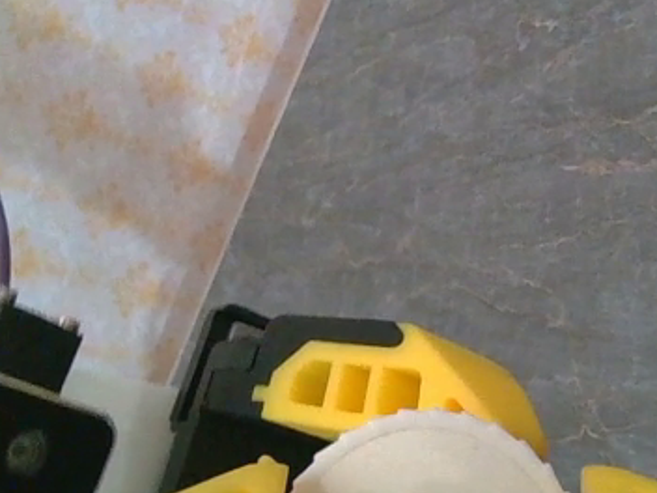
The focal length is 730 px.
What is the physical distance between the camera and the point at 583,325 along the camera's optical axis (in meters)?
0.420

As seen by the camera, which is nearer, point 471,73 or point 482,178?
point 482,178

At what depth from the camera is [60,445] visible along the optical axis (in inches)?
6.26

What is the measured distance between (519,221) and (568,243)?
0.143 ft

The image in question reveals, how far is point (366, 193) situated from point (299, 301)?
11.1cm

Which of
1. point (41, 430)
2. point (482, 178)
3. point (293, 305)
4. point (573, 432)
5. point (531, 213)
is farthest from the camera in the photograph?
point (293, 305)

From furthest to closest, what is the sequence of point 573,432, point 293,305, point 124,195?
point 124,195 → point 293,305 → point 573,432

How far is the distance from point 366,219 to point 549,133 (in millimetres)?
179

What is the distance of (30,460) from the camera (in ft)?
0.506

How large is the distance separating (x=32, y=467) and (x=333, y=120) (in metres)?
0.551

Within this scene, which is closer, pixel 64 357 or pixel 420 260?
pixel 64 357

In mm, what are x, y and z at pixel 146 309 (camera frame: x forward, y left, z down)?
(820, 190, 66)

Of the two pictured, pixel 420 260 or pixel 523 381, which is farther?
pixel 420 260

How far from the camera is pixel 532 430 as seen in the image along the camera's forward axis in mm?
148

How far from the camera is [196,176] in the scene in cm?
81.0

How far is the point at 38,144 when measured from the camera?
28.26 inches

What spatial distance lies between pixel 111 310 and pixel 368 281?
1.116 feet

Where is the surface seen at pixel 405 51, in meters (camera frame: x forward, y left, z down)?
(0.623, -0.068, -0.168)

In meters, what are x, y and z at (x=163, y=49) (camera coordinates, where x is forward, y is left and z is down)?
(0.753, 0.161, -0.196)

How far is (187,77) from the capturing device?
2.538 ft

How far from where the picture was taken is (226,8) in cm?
77.5

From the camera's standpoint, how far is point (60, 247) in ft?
2.476

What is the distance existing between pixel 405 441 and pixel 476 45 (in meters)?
0.511
